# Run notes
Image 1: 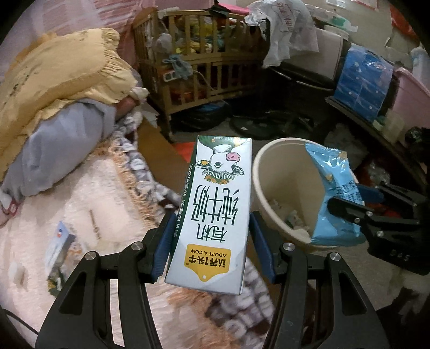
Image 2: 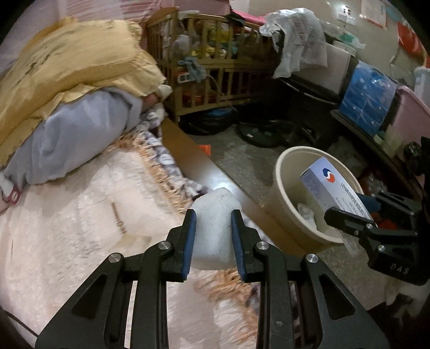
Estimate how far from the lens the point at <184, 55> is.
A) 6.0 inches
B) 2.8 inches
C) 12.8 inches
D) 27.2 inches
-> D
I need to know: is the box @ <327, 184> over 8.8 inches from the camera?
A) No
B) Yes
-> A
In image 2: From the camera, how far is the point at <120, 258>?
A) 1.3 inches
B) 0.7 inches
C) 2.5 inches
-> C
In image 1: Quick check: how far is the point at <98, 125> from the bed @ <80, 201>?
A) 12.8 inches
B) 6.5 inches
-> B
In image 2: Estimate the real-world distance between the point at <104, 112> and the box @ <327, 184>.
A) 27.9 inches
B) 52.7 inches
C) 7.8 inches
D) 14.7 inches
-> D
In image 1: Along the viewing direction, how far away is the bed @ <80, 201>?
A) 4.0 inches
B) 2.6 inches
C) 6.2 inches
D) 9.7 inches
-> D
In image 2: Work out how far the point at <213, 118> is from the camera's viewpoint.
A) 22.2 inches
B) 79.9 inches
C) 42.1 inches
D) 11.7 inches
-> C
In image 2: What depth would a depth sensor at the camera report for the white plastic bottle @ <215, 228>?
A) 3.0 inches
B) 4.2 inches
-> B
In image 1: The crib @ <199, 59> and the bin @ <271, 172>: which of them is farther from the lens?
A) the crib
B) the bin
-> A
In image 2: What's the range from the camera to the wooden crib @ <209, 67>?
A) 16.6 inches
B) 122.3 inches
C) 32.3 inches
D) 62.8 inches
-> C
